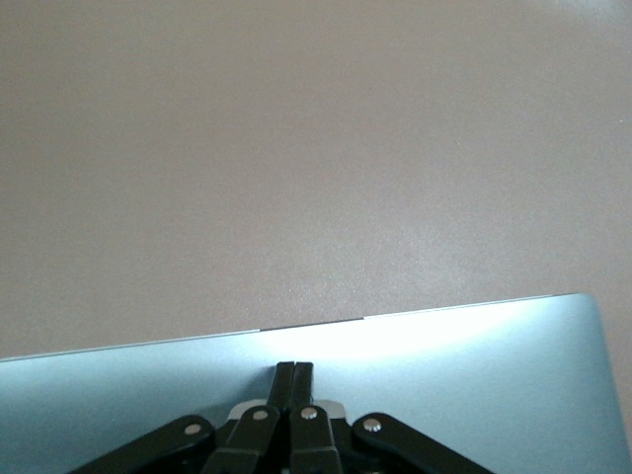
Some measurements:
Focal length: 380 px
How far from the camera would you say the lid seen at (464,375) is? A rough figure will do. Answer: 20 cm
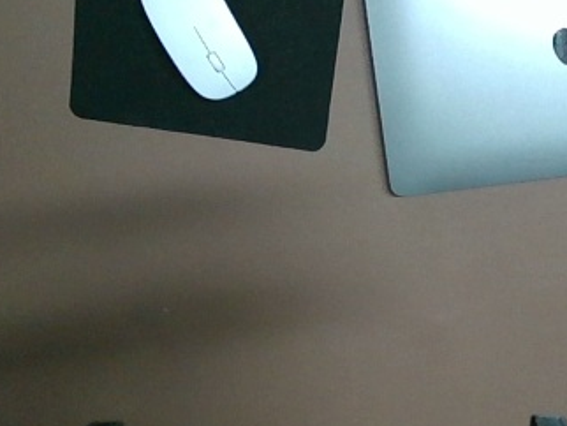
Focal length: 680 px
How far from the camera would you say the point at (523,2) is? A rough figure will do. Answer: 49 cm
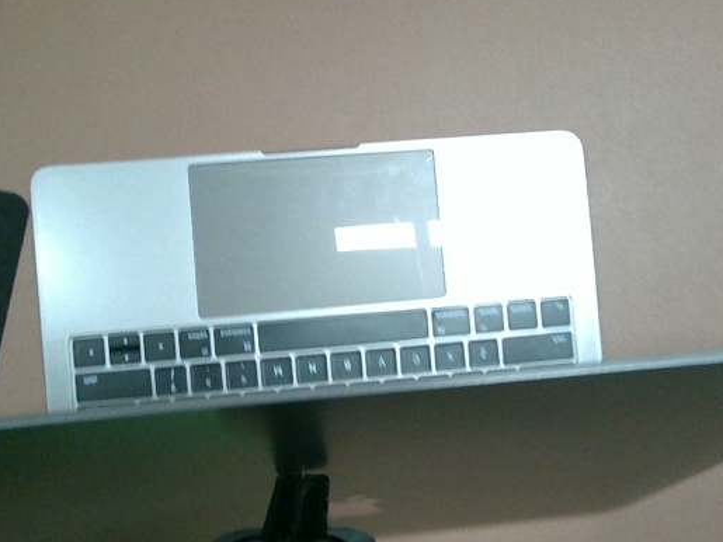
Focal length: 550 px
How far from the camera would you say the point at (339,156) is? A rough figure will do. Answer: 31 cm
